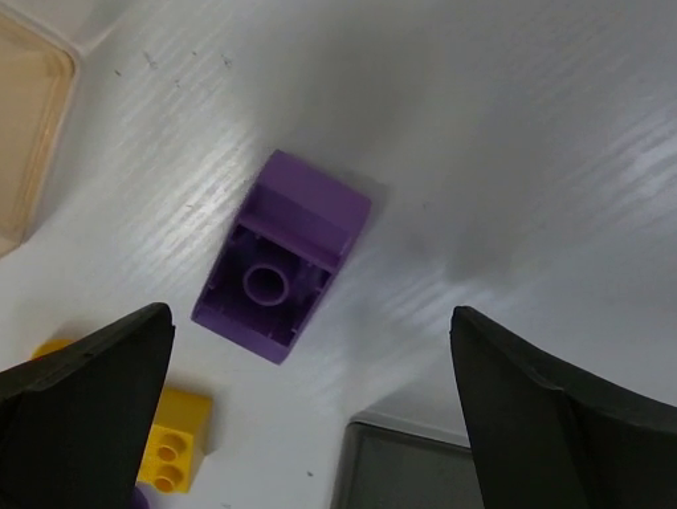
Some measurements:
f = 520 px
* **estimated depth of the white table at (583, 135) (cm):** 13.9
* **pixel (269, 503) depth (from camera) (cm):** 21.6
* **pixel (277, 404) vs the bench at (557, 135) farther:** pixel (277, 404)
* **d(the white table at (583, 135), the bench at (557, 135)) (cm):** 0.7
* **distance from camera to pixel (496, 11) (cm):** 13.0
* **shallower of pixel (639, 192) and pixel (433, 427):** pixel (639, 192)
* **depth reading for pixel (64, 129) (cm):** 15.9
